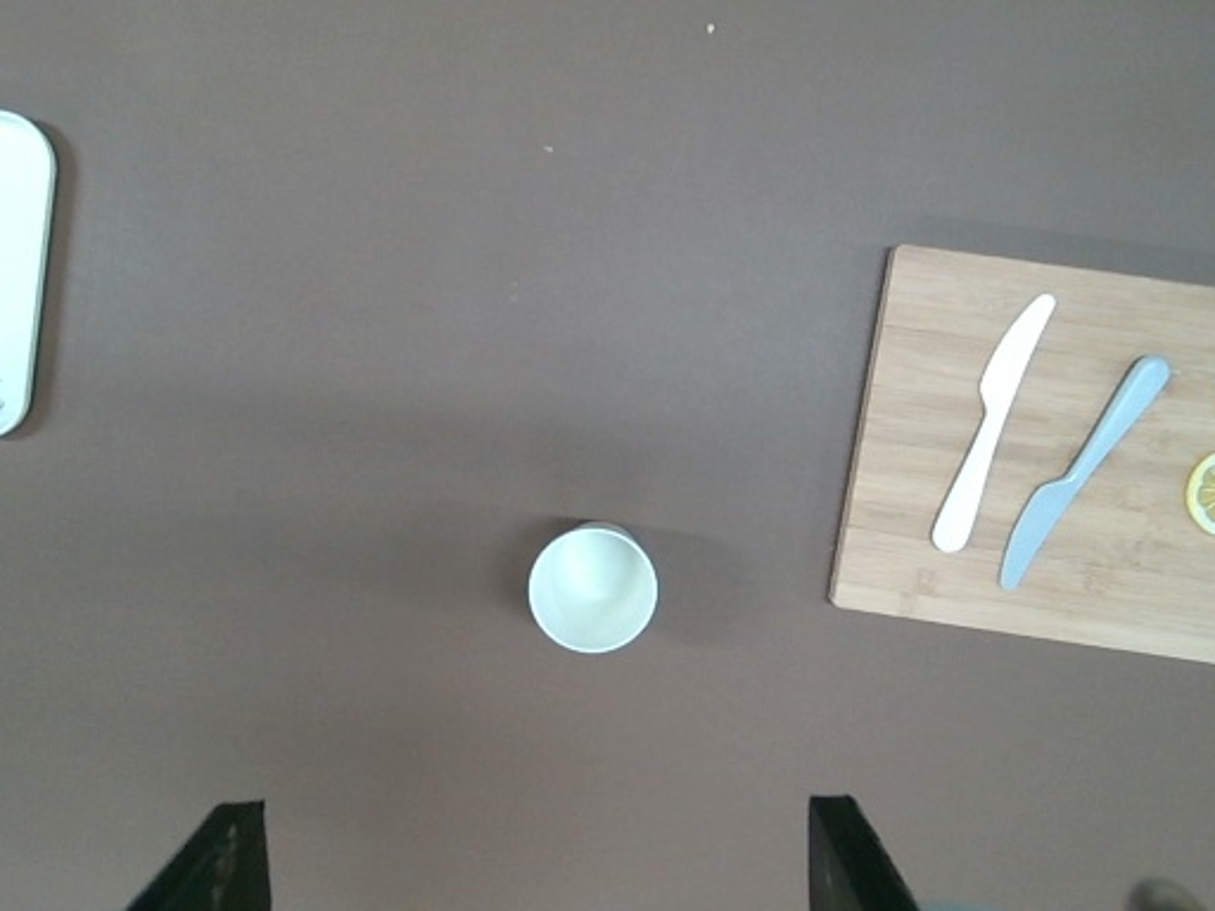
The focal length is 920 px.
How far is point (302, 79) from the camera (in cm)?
59.6
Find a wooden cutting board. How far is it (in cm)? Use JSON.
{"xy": [926, 378], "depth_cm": 58.6}
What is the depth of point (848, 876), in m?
0.123
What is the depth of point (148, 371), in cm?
62.7
